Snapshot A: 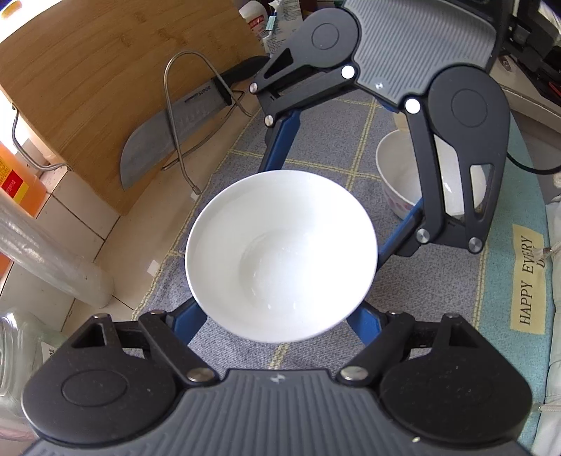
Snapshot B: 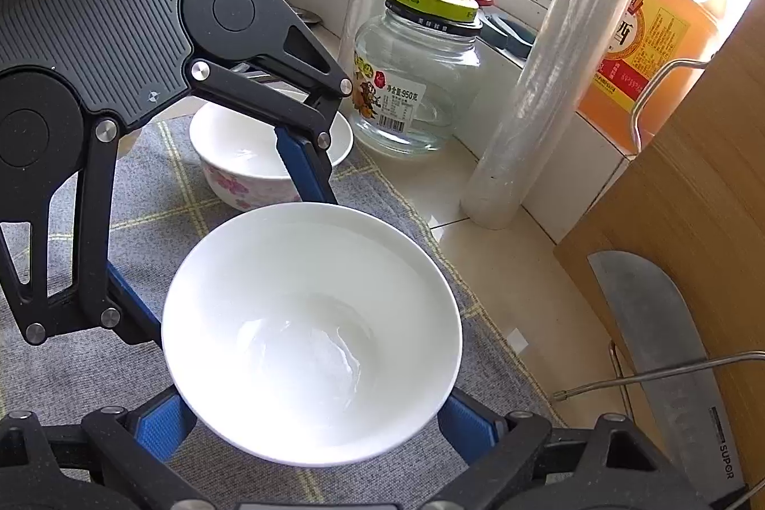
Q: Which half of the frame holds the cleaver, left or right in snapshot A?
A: Left
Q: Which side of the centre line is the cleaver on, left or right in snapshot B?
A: Right
